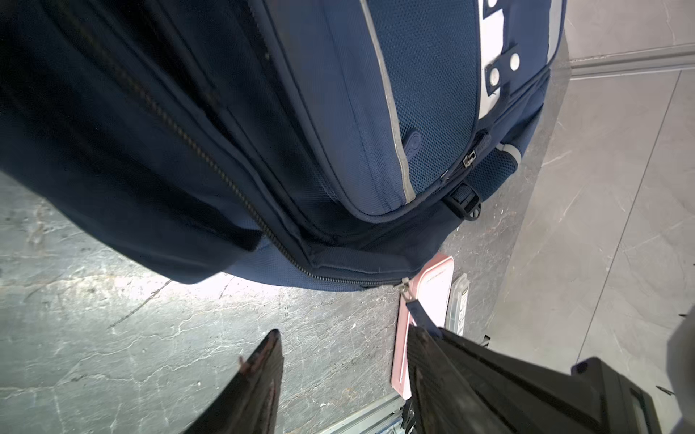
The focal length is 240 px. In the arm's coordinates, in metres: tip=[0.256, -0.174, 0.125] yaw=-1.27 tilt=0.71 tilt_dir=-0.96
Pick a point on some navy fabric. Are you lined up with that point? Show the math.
Navy fabric: pixel (428, 32)
Where the gripper would land if lowered straight down: (244, 247)
Offset right in the picture ≈ 0.097 m
Offset up in the picture ≈ 0.131 m
Picture right, in the arm's axes = (cos(yaw), sin(yaw)) = (cos(-1.27), sin(-1.27)) = (0.296, -0.955)
Picture up, in the arm's axes = (-sin(yaw), cos(yaw)) = (0.955, 0.296)
Move = offset right × picture right + offset up × picture up = 0.097 × (0.296, -0.955) + 0.131 × (0.955, 0.296) = (0.154, -0.054) m
Goal = tip + move = (0.256, -0.174) + (0.154, -0.054) = (0.410, -0.228) m
Distance to move = √(0.154² + (-0.054)²) = 0.163 m
Lined up (within 0.02 m)? 0.163 ≥ 0.02, so no
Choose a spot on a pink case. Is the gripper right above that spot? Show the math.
Pink case: pixel (430, 285)
Where the gripper would land if lowered straight down: (244, 247)
Offset right in the picture ≈ 0.217 m
Offset up in the picture ≈ -0.102 m
Picture right, in the arm's axes = (cos(yaw), sin(yaw)) = (cos(-1.27), sin(-1.27)) = (0.296, -0.955)
Picture up, in the arm's axes = (-sin(yaw), cos(yaw)) = (0.955, 0.296)
Move = offset right × picture right + offset up × picture up = 0.217 × (0.296, -0.955) + (-0.102) × (0.955, 0.296) = (-0.033, -0.237) m
Goal = tip + move = (0.256, -0.174) + (-0.033, -0.237) = (0.223, -0.411) m
Distance to move = √((-0.033)² + (-0.237)²) = 0.239 m
Lined up (within 0.02 m)? 0.239 ≥ 0.02, so no
